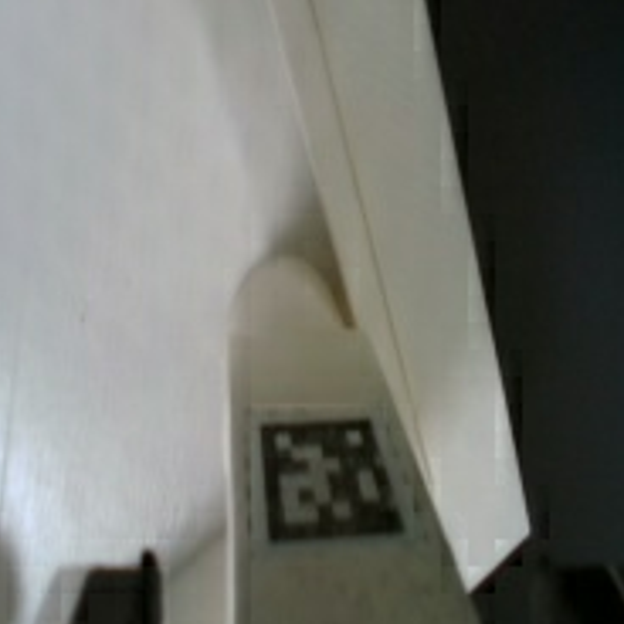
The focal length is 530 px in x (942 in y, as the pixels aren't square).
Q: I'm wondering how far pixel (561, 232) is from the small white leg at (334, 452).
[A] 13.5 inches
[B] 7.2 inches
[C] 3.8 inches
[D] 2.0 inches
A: [C] 3.8 inches
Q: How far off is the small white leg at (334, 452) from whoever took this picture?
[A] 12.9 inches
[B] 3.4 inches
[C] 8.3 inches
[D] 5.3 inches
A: [B] 3.4 inches
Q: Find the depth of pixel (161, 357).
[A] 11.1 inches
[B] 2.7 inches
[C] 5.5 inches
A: [C] 5.5 inches
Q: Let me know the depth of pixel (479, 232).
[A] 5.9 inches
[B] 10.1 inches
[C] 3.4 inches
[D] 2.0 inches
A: [A] 5.9 inches
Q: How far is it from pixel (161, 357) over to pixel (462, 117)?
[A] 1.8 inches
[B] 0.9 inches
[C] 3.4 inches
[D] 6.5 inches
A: [C] 3.4 inches
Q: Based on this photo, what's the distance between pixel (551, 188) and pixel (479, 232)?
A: 0.8 inches
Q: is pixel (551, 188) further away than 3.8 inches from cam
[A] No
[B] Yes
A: [B] Yes
